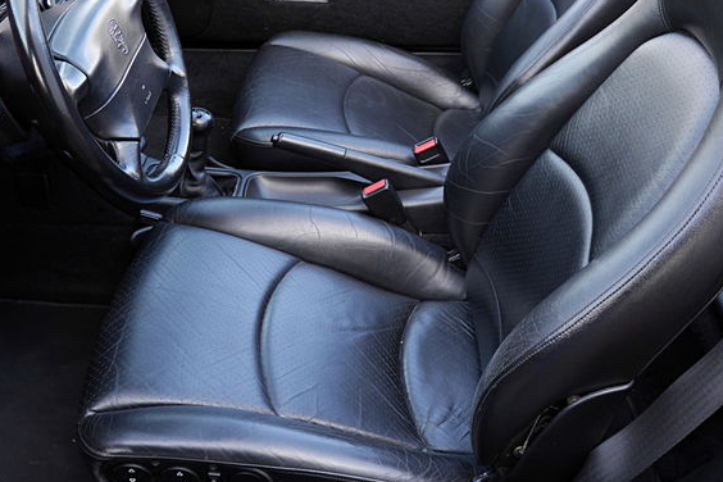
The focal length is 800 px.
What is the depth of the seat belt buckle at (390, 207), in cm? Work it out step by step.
Endpoints: (384, 179), (411, 229)
True size ≈ 9.8 cm
Size in the image = √((411 - 384)² + (229 - 179)²) = 57 px
Depth = focal length × true size / size in the image = 800 × 9.8 / 57 = 137.5 cm
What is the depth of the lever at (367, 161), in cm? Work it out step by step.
Endpoints: (273, 146), (445, 181)
True size ≈ 31.9 cm
Size in the image = √((445 - 273)² + (181 - 146)²) = 176 px
Depth = focal length × true size / size in the image = 800 × 31.9 / 176 = 145.0 cm
